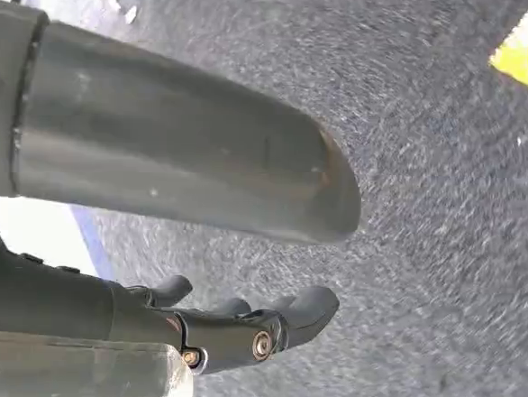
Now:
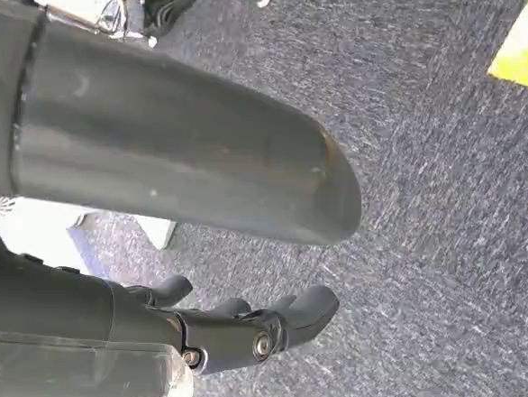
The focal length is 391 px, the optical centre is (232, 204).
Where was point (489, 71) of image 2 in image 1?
[491, 61]
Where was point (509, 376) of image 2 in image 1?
[437, 357]
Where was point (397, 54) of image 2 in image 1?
[406, 26]
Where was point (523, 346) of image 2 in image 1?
[455, 333]
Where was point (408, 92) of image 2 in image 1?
[407, 69]
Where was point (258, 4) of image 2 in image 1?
out of view
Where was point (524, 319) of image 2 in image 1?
[463, 309]
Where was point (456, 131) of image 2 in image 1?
[444, 117]
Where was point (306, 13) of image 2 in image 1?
out of view
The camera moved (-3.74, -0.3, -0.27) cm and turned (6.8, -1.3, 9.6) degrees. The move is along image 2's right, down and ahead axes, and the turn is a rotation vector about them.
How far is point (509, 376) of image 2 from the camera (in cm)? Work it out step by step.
In image 1: (437, 357)
Lens distortion: small
Without the rotation = (437, 357) rotated by (-6.8, 1.3, -9.6) degrees = (488, 375)
Shift in x = 488 - 509 = -21 px
Pixels from centre = 488 - 232 = 256 px
Depth = (focal length · move right - pixels from centre · move ahead) / shift = (391 · (-3.74) - 256 · (-0.27)) / (-21) = (-1462.34 - (-69.12)) / (-21) = -1393.22 / (-21) = 66.3 cm
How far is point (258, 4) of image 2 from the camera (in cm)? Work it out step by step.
In image 1: out of view, so can't triangulate
Depth ≈ 113.3 cm
